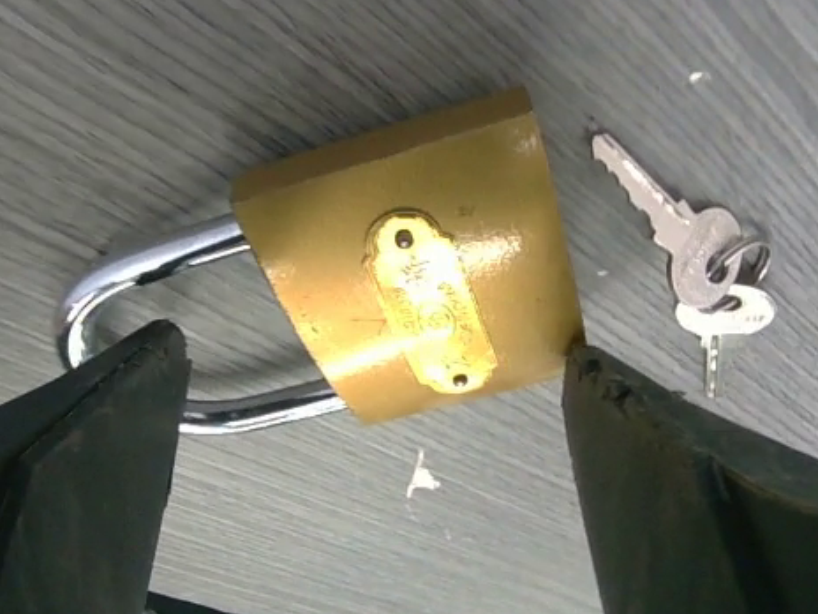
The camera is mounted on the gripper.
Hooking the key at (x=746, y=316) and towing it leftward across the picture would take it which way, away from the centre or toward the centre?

toward the centre

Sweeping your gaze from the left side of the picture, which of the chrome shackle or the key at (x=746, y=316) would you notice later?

the key

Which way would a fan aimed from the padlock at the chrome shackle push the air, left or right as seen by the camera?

left

